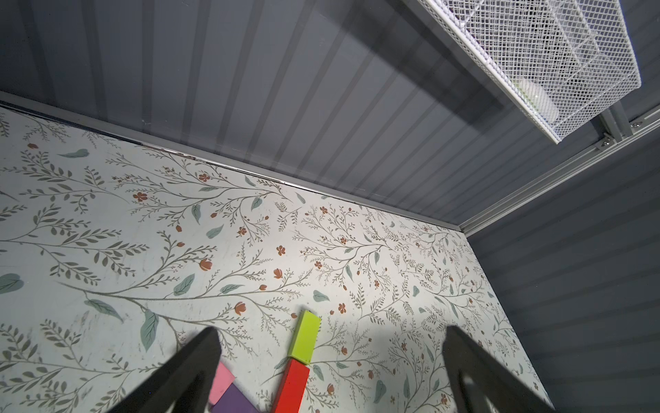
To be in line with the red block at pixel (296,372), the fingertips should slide 4.2 centimeters to the left.
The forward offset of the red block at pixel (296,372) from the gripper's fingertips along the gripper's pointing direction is 11.3 centimeters.
